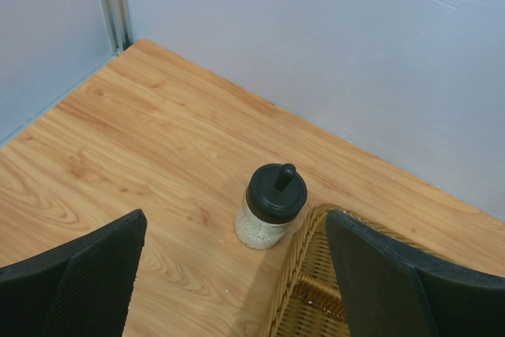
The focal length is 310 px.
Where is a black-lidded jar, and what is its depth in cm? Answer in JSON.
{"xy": [276, 191], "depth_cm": 31.9}
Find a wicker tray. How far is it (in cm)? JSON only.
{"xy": [303, 320], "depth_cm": 35.7}
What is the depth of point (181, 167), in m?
0.445
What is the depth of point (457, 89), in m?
0.374
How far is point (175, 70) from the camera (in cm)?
54.1
